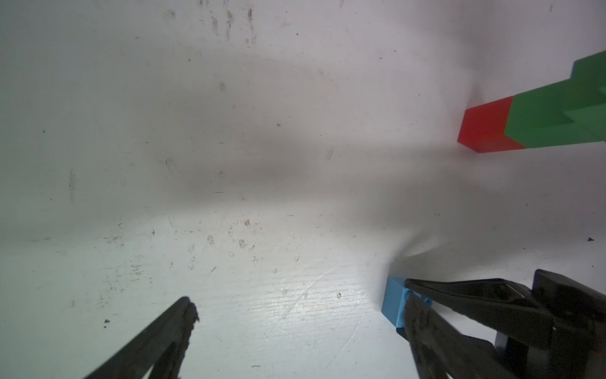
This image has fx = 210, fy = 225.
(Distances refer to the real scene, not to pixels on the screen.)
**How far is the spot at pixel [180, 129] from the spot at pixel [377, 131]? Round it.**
~15 cm

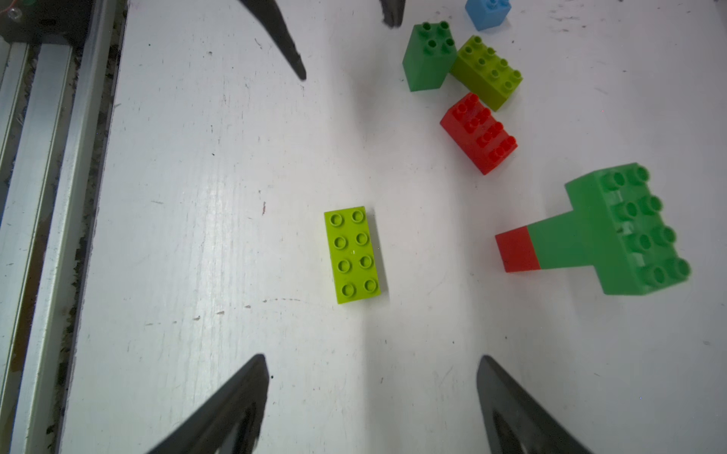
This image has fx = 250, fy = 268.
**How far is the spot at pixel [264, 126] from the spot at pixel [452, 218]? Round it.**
~18 cm

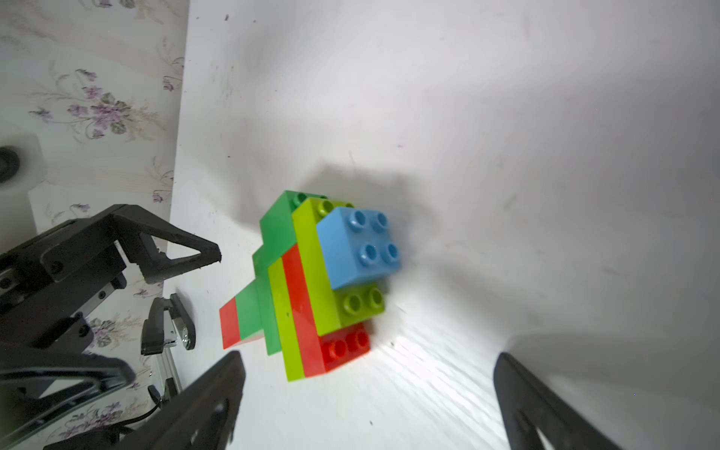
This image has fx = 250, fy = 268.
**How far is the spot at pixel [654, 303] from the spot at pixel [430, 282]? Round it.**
~7 cm

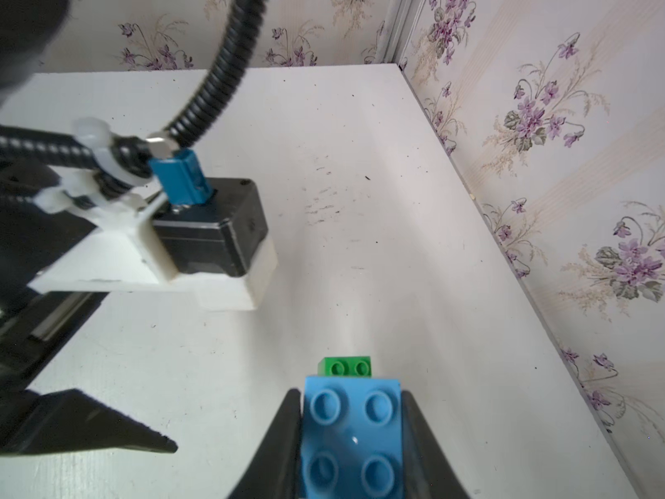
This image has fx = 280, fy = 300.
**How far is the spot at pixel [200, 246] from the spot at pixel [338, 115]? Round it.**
~43 cm

